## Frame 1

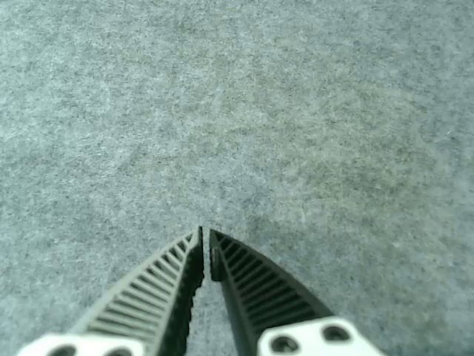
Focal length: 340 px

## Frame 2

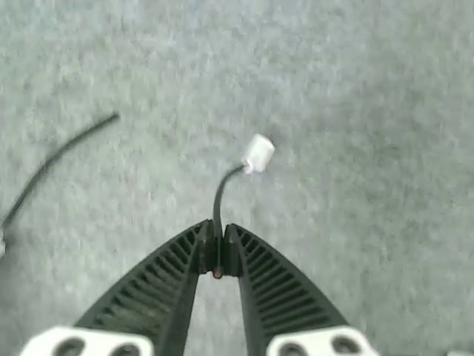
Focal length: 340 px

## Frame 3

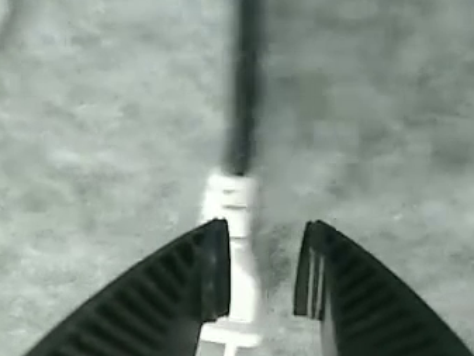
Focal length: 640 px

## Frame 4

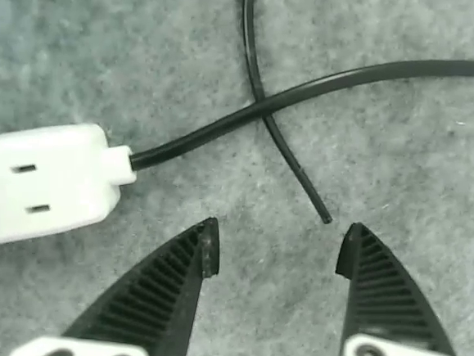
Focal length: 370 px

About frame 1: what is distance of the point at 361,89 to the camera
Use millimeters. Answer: ~201 mm
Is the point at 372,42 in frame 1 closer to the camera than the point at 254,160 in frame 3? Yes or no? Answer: no
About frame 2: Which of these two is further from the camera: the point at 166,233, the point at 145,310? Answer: the point at 166,233
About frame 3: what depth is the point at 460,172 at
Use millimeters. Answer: ~134 mm
